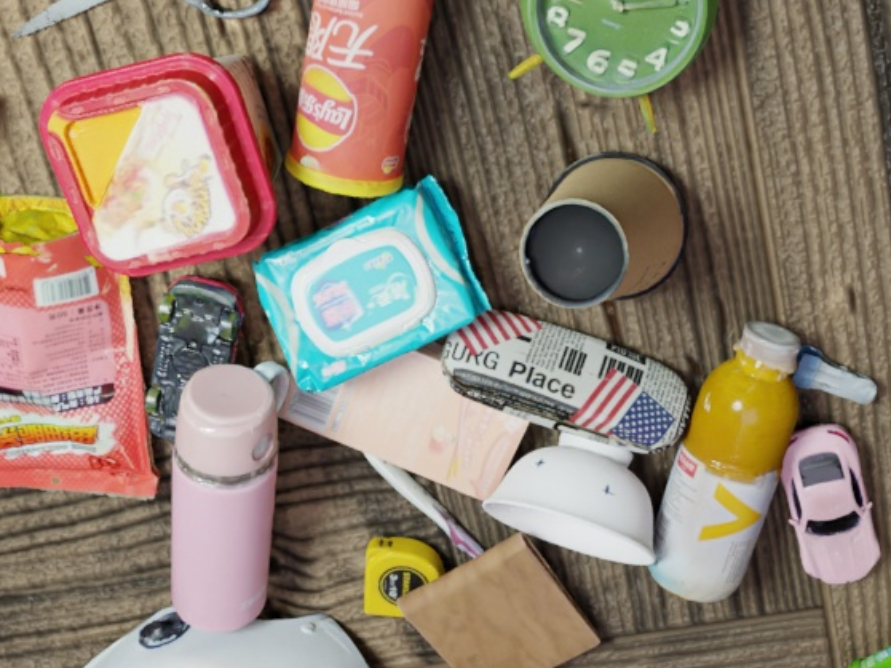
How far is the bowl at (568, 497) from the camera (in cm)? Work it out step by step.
Endpoints: (483, 501), (654, 561)
True size ≈ 11.9 cm
Size in the image = sqrt((654 - 483)^2 + (561 - 501)^2) = 181 px
Focal length ≈ 1470 px
Depth = focal length * true size / size in the image = 1470 * 11.9 / 181 = 96.6 cm
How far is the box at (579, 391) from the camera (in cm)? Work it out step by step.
Endpoints: (443, 346), (687, 418)
True size ≈ 16.3 cm
Size in the image = sqrt((687 - 443)^2 + (418 - 346)^2) = 254 px
Depth = focal length * true size / size in the image = 1470 * 16.3 / 254 = 94.3 cm
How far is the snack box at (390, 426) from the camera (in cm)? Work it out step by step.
Endpoints: (287, 381), (507, 470)
True size ≈ 15.7 cm
Size in the image = sqrt((507 - 287)^2 + (470 - 381)^2) = 237 px
Depth = focal length * true size / size in the image = 1470 * 15.7 / 237 = 97.4 cm
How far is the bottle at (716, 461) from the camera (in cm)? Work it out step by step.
Endpoints: (778, 324), (682, 598)
True size ≈ 18.8 cm
Size in the image = sqrt((778 - 682)^2 + (598 - 324)^2) = 290 px
Depth = focal length * true size / size in the image = 1470 * 18.8 / 290 = 95.3 cm
